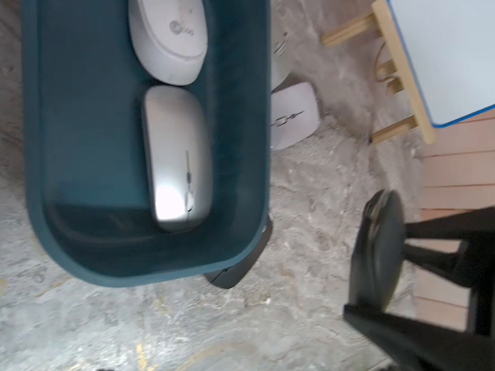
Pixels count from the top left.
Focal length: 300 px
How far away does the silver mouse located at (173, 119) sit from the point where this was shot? Around 23.6 centimeters
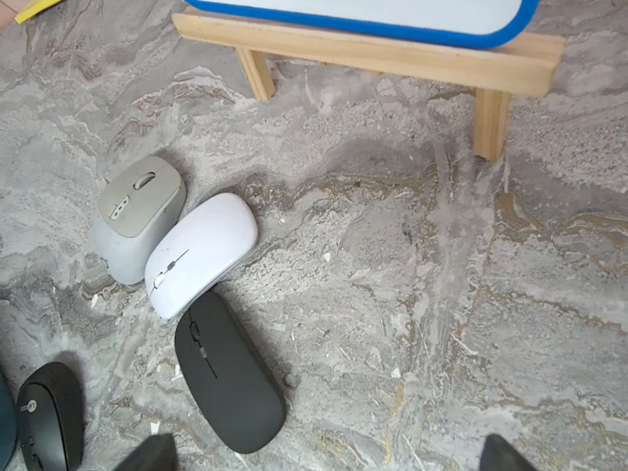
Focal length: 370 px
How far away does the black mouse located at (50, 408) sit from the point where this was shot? Around 32.7 centimeters
